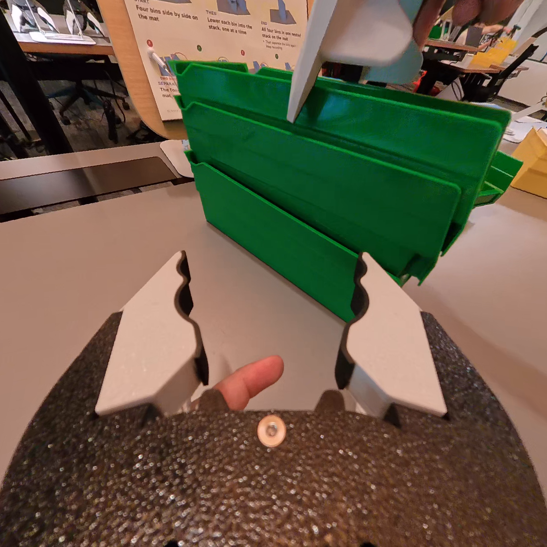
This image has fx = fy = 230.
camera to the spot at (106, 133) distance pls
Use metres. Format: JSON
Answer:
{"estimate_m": 2.017}
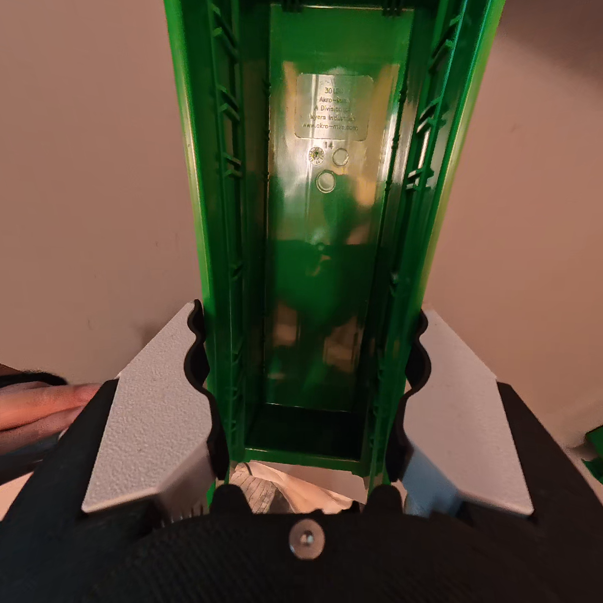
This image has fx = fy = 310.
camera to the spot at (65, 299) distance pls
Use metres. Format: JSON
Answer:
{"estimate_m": 0.367}
